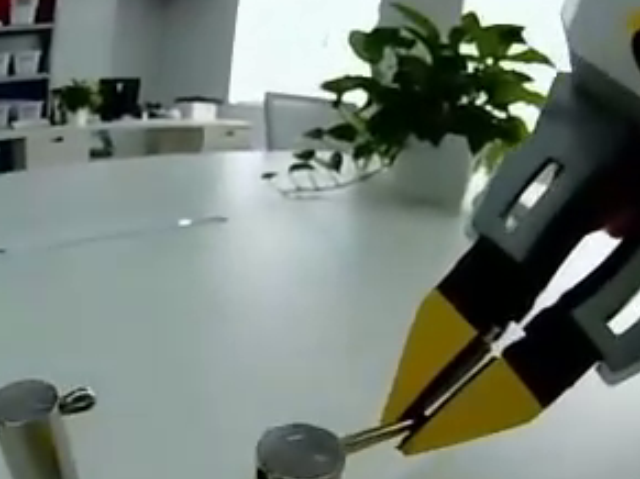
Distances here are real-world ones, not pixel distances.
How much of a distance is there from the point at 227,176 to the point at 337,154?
0.804 feet

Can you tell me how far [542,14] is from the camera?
218.6 centimetres

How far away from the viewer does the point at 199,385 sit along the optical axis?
216mm

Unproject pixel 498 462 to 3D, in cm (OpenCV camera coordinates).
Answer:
(8.4, 9.8, 18.4)

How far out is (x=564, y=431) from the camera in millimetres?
211

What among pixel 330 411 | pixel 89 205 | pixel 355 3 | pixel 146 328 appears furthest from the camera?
pixel 355 3

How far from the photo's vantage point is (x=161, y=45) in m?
5.105

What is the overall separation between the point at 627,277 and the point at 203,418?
17.6 cm

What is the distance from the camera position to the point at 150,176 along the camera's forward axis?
781 mm

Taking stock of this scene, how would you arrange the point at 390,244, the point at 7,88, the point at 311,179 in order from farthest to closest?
the point at 7,88
the point at 311,179
the point at 390,244

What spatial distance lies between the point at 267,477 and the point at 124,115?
145.45 inches

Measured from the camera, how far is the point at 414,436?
5.23 inches

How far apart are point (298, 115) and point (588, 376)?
1.533 metres

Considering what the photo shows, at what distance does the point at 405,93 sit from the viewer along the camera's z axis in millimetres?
736

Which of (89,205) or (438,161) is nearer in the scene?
(89,205)

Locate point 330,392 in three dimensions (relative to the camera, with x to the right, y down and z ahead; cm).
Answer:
(0.6, 7.6, 22.6)

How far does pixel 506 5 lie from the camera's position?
2325mm

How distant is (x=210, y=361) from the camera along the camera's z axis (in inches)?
9.37

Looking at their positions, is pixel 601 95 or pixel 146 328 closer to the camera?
pixel 601 95

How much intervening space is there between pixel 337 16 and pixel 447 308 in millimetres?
3640

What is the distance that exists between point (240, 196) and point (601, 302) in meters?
0.596

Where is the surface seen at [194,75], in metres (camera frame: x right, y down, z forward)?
(-1.310, -1.833, 4.758)

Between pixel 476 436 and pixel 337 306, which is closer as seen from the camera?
pixel 476 436
